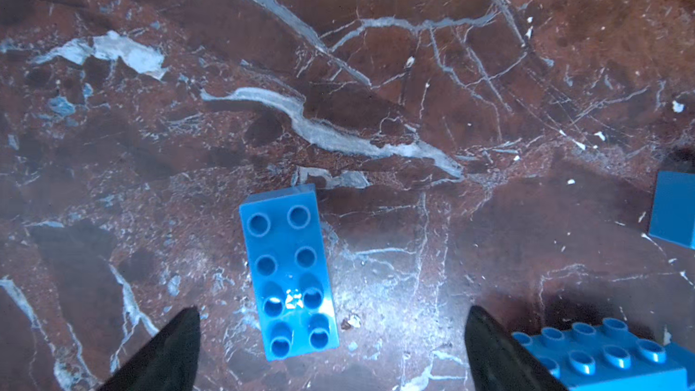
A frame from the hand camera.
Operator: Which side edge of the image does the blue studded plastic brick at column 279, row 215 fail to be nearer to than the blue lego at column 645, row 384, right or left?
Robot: right
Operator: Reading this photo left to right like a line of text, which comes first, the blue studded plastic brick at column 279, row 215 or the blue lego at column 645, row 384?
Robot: the blue studded plastic brick
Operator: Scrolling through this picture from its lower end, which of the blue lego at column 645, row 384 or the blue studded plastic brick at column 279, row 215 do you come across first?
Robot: the blue lego
